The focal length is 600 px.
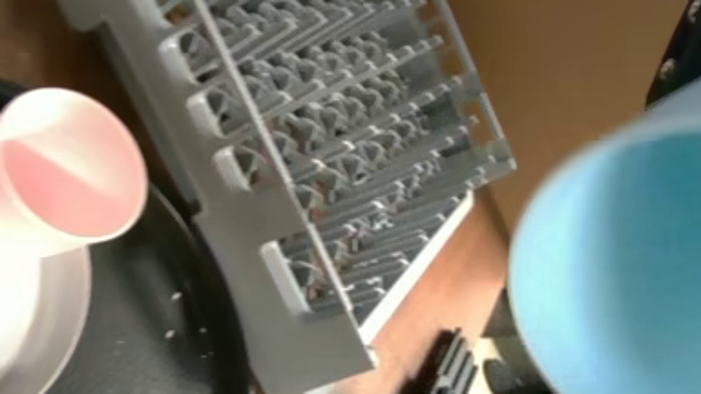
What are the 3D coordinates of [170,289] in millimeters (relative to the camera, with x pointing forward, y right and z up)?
(403, -126, -64)

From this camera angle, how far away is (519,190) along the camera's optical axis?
952 millimetres

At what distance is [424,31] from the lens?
0.800m

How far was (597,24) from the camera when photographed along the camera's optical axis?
0.802 m

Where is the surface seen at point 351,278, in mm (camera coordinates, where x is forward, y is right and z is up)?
(550, 0, -76)

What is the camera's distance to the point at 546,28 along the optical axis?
32.39 inches

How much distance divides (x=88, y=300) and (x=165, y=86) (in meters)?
0.152

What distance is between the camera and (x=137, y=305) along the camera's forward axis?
0.376 m

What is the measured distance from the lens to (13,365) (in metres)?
0.297

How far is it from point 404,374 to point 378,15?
1.424 feet

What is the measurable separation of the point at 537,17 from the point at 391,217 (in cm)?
36.8

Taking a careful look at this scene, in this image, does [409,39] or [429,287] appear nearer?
[429,287]

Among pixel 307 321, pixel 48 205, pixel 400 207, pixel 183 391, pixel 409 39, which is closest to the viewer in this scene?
pixel 48 205

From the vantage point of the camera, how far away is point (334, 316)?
15.74 inches

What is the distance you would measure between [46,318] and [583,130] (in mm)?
759

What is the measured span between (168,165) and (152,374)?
0.148 metres

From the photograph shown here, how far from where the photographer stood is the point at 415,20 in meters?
0.795

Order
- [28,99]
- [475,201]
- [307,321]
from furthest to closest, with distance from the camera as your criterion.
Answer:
[475,201] > [307,321] > [28,99]

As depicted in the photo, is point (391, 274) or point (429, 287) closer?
point (391, 274)

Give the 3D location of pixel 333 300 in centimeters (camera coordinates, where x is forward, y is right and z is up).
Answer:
(39.7, -1.2, -7.0)

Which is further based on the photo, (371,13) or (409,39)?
(409,39)

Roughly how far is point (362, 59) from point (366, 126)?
9.7cm

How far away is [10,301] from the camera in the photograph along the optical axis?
307 mm
